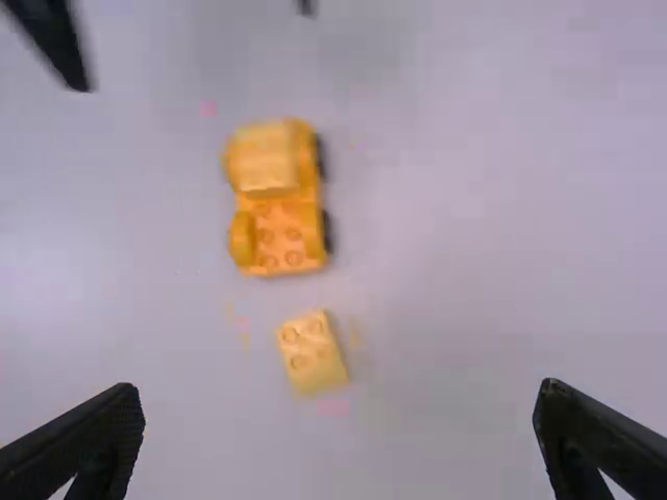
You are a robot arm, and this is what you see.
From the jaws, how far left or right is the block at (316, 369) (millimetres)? 12mm to the left
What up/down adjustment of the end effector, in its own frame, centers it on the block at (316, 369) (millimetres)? 92mm down
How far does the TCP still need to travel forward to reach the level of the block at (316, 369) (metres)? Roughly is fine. 0.12m
